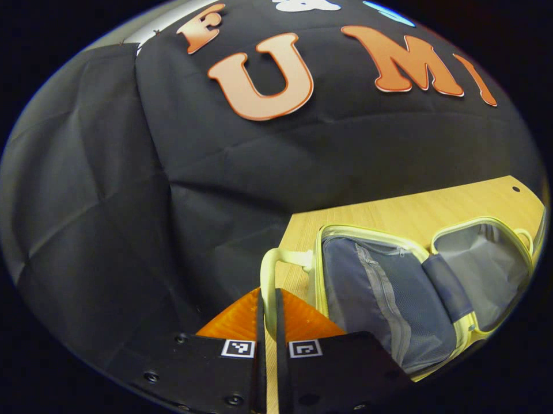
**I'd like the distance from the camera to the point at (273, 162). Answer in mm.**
616 mm.

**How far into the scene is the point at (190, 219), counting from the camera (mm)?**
663 mm.

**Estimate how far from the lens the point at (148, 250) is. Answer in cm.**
50.8 cm.

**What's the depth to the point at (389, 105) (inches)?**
15.7 in.

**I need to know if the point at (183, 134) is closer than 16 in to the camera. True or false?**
False.

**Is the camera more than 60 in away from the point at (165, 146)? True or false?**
False.

